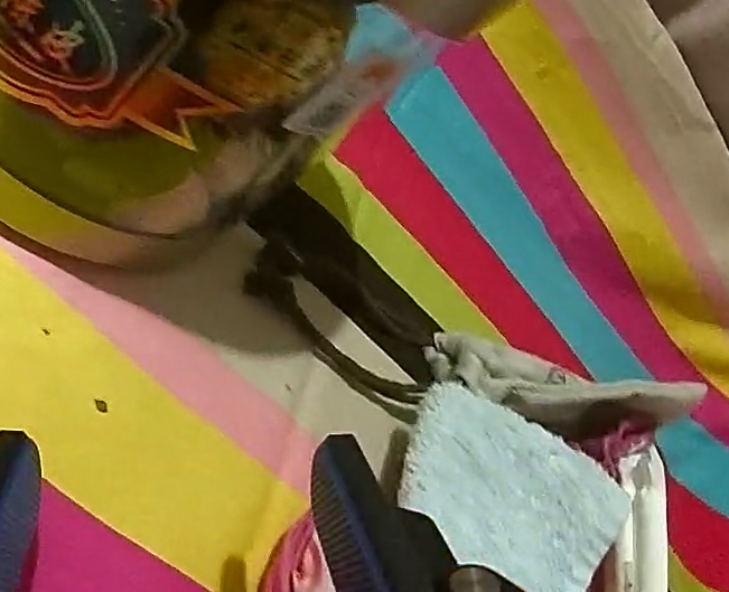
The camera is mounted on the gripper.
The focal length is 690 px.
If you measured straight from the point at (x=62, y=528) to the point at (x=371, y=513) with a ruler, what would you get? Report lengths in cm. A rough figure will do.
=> I get 9 cm.
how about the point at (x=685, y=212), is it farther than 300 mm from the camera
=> yep
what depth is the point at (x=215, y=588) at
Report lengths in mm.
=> The depth is 170 mm.
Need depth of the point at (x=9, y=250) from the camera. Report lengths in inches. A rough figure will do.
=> Estimated at 7 in.
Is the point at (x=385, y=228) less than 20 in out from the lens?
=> yep
